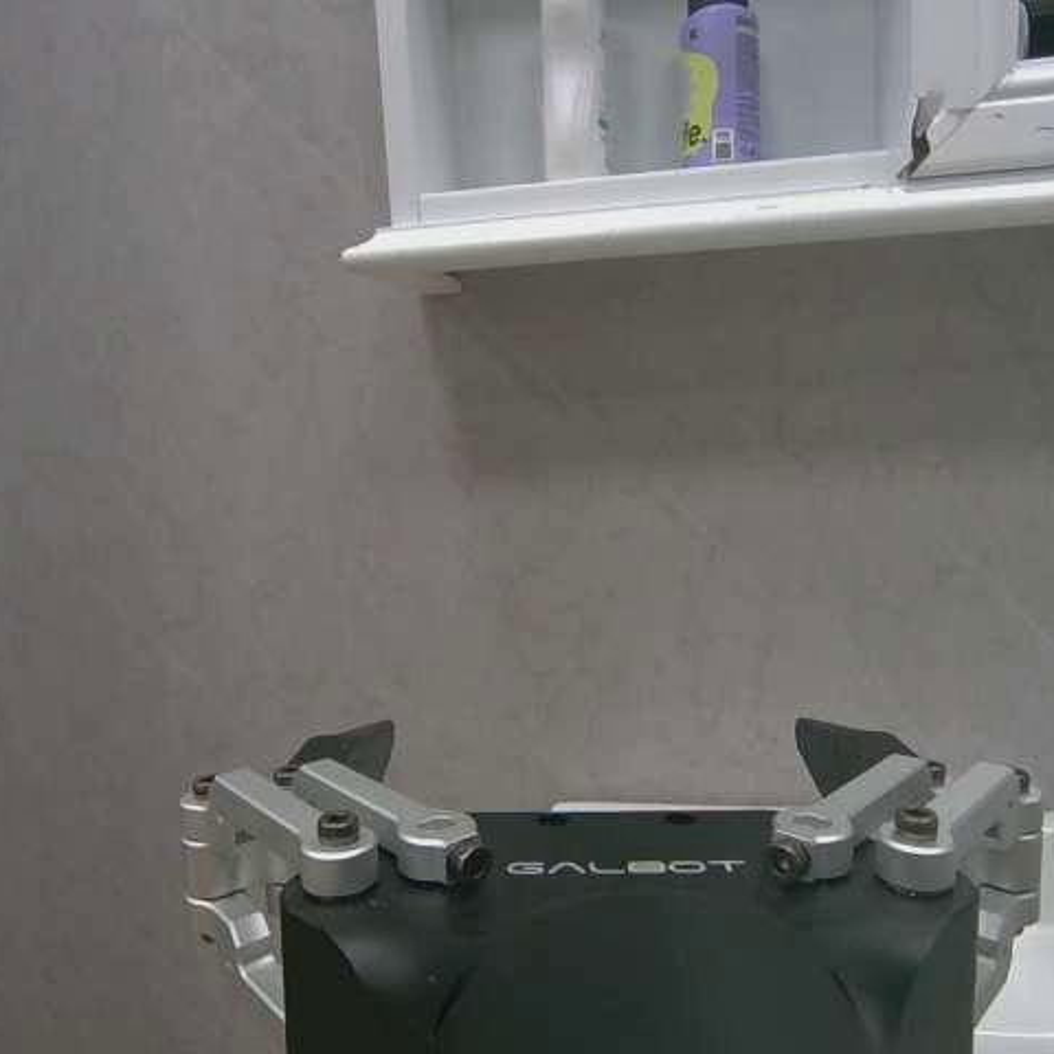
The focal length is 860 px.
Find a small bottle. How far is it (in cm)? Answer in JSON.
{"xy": [736, 126], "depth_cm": 47.2}
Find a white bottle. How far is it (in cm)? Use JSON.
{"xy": [576, 121], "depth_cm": 47.9}
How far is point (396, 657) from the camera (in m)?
0.62
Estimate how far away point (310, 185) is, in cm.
58.0
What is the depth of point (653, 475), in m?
0.57
